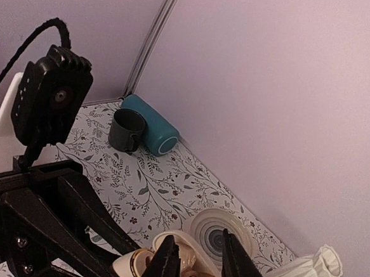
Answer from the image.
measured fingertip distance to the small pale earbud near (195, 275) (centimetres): 2
